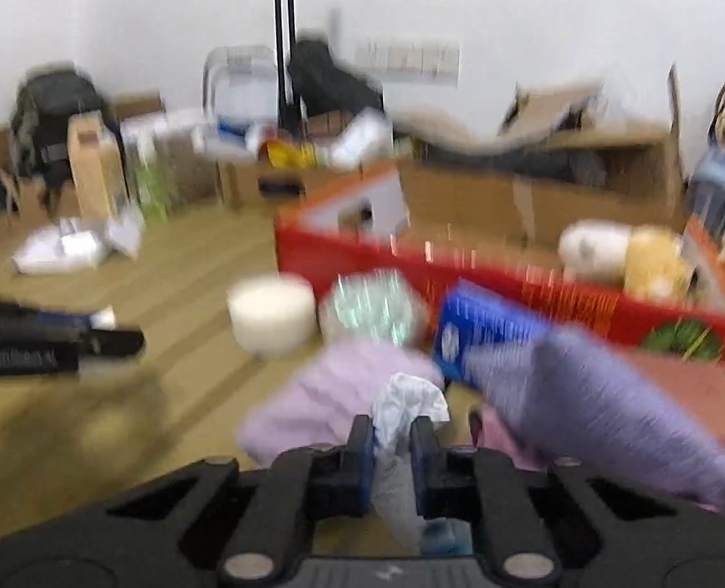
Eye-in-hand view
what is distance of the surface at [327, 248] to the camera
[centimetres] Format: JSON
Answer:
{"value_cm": 32.4}
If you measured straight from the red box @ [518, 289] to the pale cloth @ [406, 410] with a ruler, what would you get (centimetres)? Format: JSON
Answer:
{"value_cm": 14.8}
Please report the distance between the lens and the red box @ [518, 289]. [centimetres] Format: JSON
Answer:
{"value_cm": 26.5}
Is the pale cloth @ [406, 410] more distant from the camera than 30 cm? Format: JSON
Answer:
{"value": false}
